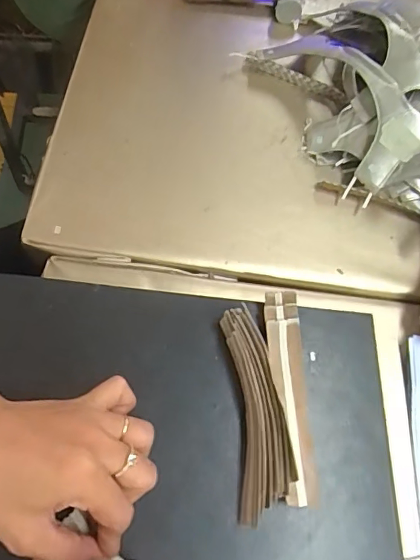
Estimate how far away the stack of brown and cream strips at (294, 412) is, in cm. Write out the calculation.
Opposite edges: (277, 290), (303, 506)
Real size ~ 15.7 cm
Size in pixels = sqrt((303 - 277)**2 + (506 - 290)**2) = 218 px
Focal length ~ 460 px
Depth = focal length * real size / size in pixels = 460 * 15.7 / 218 = 33.1 cm
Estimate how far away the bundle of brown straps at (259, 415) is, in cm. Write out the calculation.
Opposite edges: (232, 308), (255, 526)
Real size ~ 15.1 cm
Size in pixels = sqrt((255 - 232)**2 + (526 - 308)**2) = 219 px
Depth = focal length * real size / size in pixels = 460 * 15.1 / 219 = 31.7 cm
